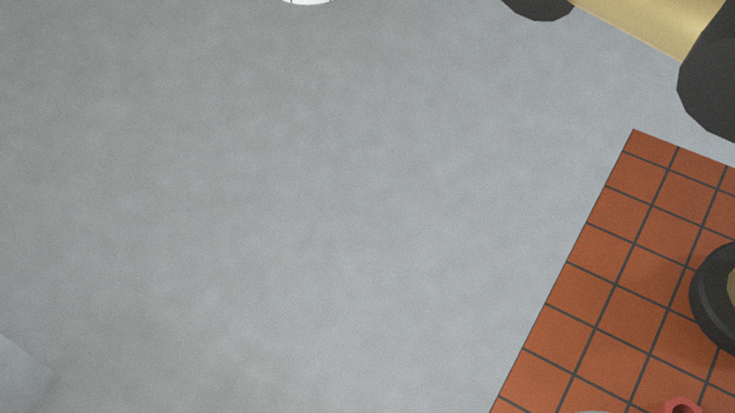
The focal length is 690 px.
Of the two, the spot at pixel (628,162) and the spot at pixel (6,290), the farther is the spot at pixel (6,290).
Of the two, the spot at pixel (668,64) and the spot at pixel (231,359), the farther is the spot at pixel (668,64).
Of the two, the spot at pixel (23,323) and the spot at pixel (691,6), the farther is the spot at pixel (23,323).
